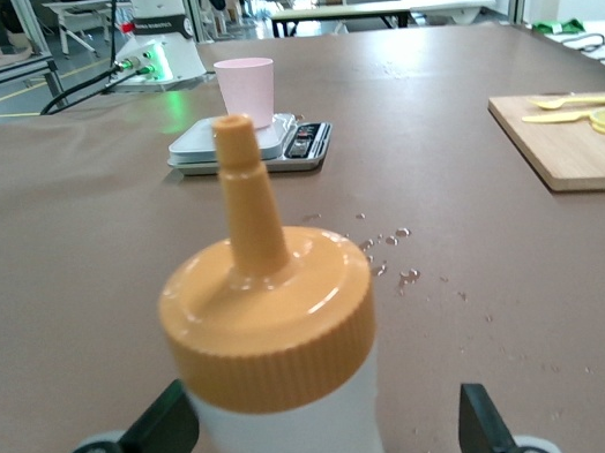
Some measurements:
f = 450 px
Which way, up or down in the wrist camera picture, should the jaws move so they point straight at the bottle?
up
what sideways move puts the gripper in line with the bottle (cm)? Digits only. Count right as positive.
-1
